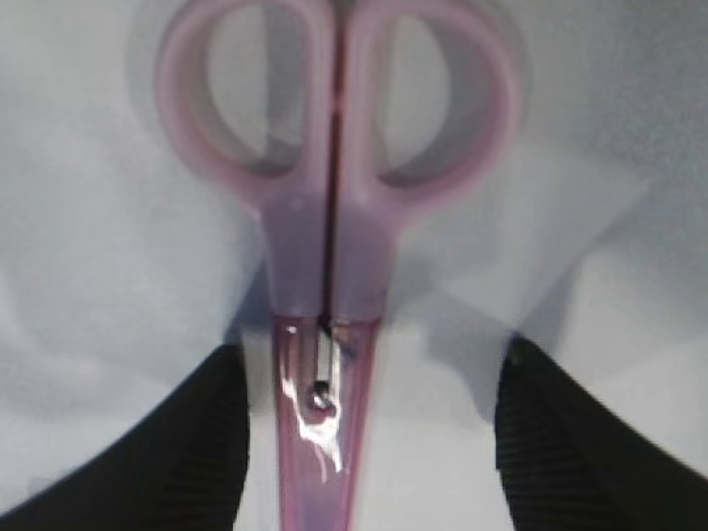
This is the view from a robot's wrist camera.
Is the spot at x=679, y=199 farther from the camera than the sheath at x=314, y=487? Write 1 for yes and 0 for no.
0
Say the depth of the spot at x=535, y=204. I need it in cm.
10.3 cm
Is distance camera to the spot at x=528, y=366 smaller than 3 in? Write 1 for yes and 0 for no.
0
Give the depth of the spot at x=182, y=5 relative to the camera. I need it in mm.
89 mm
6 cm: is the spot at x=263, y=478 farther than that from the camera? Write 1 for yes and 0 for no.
1
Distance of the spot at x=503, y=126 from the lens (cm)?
9.6 cm
